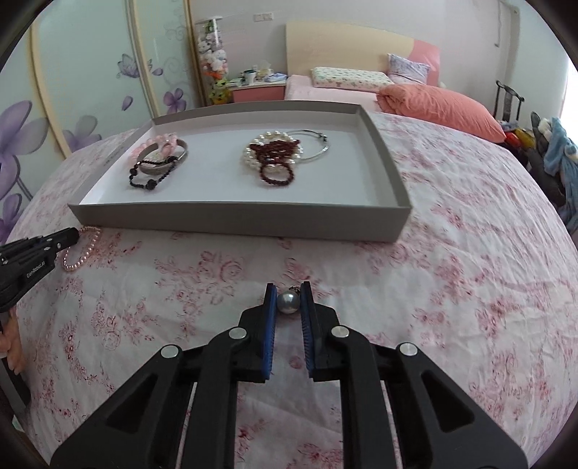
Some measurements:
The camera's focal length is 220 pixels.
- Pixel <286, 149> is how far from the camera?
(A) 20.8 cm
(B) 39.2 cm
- (A) 20.8 cm
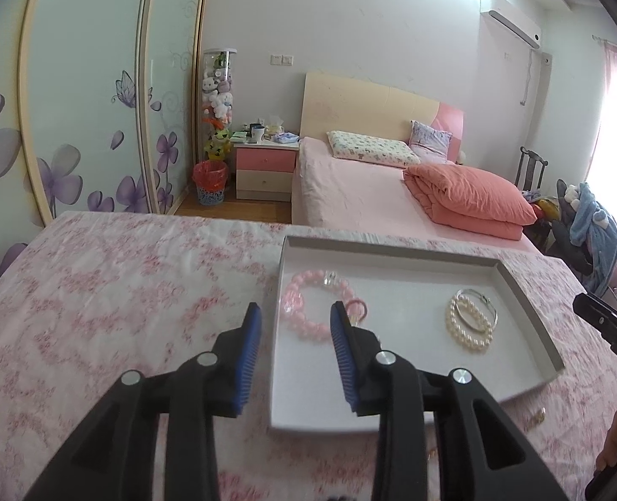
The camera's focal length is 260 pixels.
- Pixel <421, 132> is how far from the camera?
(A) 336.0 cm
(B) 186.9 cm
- (B) 186.9 cm
